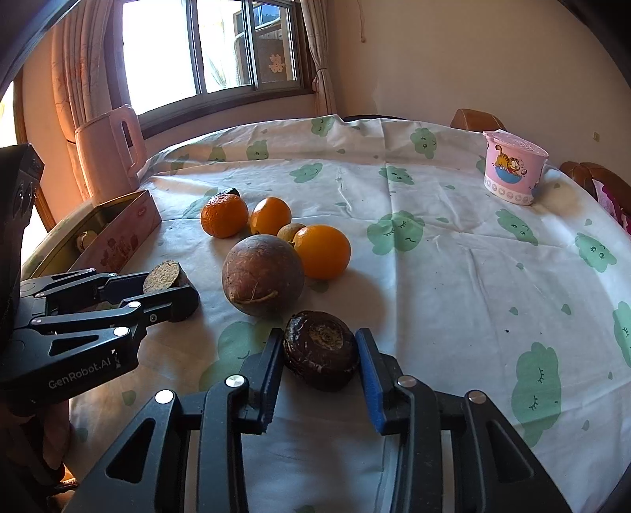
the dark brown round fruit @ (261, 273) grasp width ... 4.5 cm
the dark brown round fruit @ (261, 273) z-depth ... 11.8 cm
